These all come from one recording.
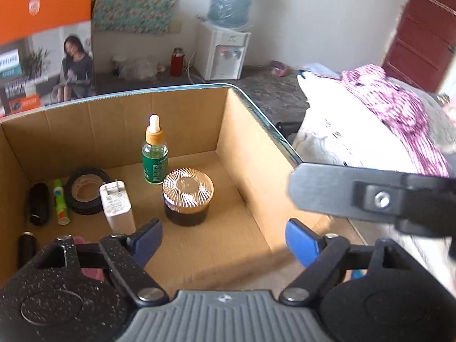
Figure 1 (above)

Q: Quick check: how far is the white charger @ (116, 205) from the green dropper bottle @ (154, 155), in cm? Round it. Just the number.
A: 8
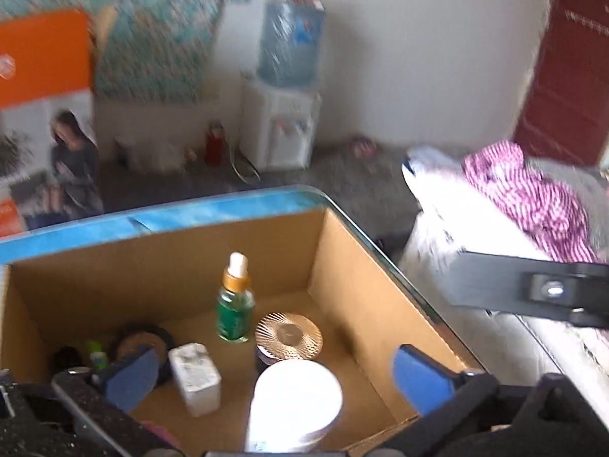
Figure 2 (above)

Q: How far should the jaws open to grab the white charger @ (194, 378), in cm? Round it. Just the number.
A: 3
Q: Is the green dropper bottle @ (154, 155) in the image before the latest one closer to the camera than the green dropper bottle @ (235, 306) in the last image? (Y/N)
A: Y.
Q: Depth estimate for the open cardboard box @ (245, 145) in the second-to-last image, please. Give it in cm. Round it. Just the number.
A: 30
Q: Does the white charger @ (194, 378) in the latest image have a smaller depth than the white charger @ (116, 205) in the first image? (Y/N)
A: N.
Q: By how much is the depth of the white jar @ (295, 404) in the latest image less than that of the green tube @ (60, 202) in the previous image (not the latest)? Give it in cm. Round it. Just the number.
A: 5
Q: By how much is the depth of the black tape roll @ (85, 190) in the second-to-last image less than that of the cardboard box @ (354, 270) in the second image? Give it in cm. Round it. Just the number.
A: 6
